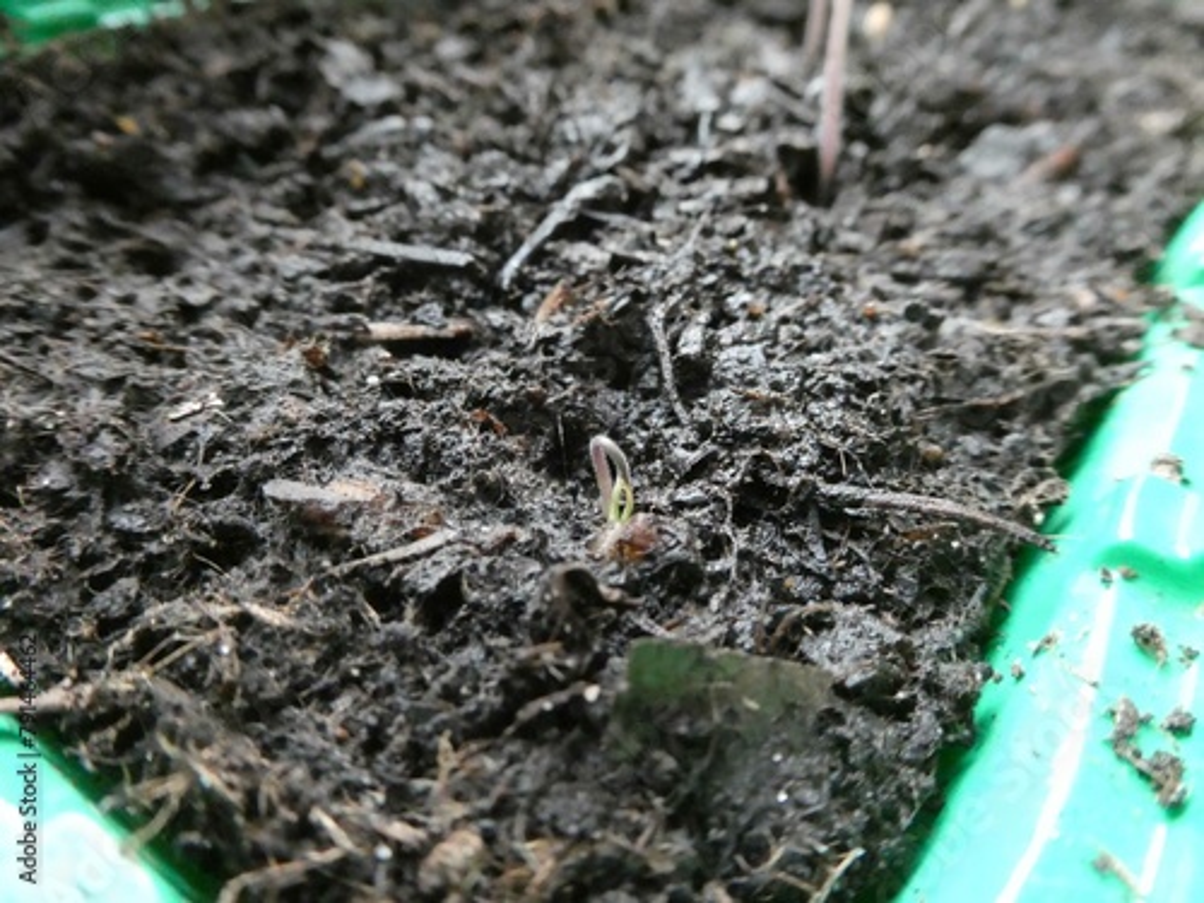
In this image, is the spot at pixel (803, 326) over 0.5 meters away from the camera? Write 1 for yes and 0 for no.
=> 0
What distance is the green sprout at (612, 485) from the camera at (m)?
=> about 0.175 meters
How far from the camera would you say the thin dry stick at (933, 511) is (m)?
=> about 0.177 meters
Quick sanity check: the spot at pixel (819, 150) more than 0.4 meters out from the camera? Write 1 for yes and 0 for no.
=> 0
